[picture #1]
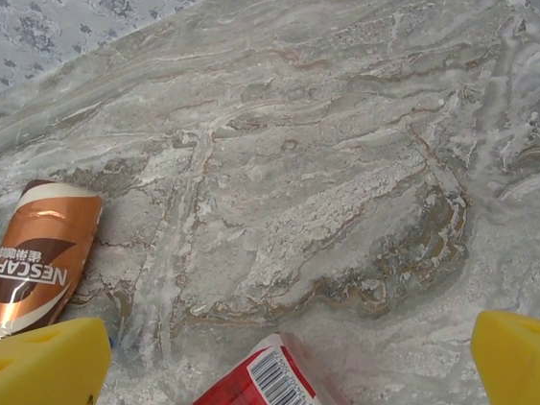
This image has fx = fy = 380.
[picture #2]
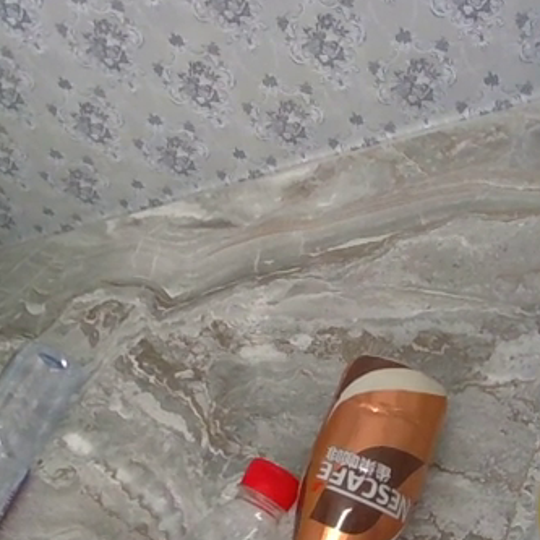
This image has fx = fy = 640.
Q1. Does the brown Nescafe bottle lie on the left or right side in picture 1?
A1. left

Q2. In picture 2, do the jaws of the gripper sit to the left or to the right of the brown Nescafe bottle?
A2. left

